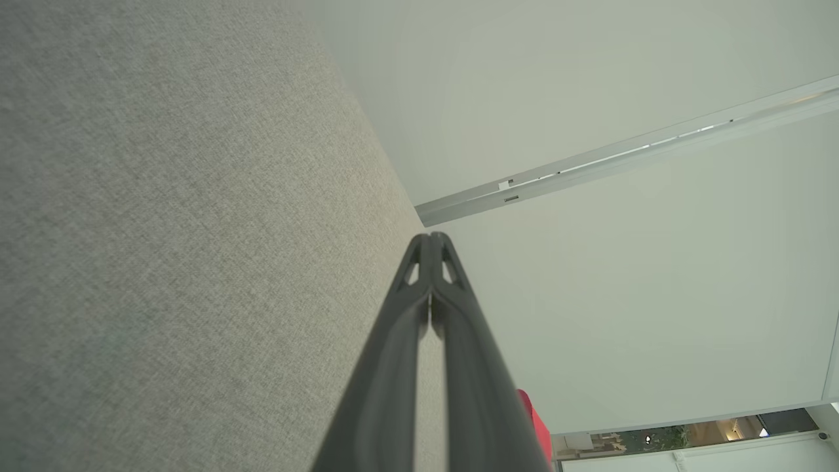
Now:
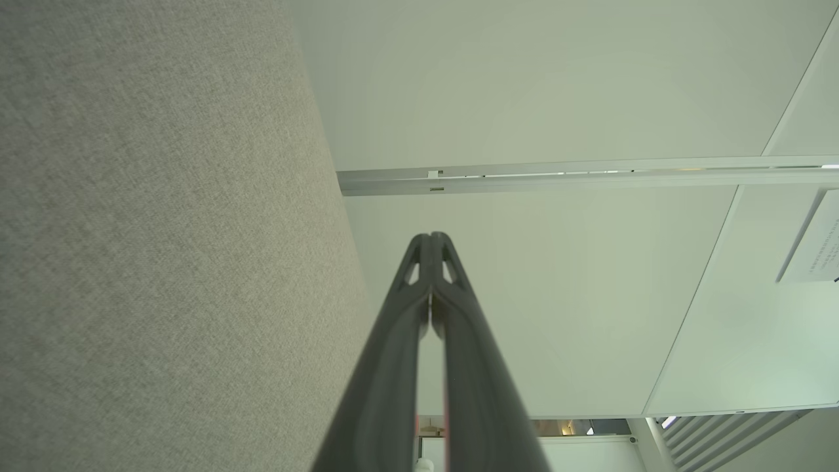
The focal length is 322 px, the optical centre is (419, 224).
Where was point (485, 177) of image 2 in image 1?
[559, 173]
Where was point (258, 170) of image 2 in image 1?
[355, 221]
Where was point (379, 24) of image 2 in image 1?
[421, 65]
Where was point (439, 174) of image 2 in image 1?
[510, 184]
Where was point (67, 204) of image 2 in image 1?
[239, 277]
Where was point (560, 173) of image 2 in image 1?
[641, 148]
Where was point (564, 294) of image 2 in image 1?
[685, 276]
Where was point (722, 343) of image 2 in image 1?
out of view
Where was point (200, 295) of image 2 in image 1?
[335, 332]
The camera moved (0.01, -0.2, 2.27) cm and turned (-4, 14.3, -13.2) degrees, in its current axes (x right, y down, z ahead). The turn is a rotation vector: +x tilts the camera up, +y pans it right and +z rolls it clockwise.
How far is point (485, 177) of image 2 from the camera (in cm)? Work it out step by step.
In image 1: (559, 173)
Lens distortion: small
Without the rotation = (559, 173) rotated by (4, -14.3, 13.2) degrees = (482, 177)
Disparity in x = 482 - 485 = -3 px, too small to triangulate
Depth ≈ 72.4 cm
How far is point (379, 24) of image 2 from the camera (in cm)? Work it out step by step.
In image 1: (421, 65)
Lens distortion: small
Without the rotation = (421, 65) rotated by (4, -14.3, 13.2) degrees = (380, 29)
Disparity in y = 29 - 24 = 5 px, too small to triangulate
Depth ≈ 58.9 cm
